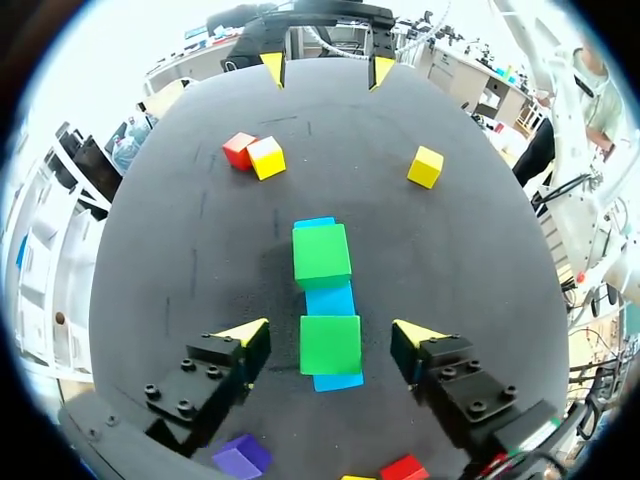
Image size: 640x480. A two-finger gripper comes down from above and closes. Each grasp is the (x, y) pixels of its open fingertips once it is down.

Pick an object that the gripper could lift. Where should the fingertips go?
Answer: [[221, 166], [285, 153]]

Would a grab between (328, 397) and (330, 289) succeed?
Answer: Yes

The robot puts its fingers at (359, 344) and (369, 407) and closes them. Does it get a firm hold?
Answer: No

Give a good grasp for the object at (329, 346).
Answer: [[288, 342], [370, 342]]

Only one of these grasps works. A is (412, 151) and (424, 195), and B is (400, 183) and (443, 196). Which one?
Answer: A

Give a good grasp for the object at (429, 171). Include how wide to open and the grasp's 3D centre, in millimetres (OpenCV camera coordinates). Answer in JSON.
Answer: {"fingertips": [[401, 162], [442, 182]], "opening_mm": 53, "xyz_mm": [106, -83, 215]}

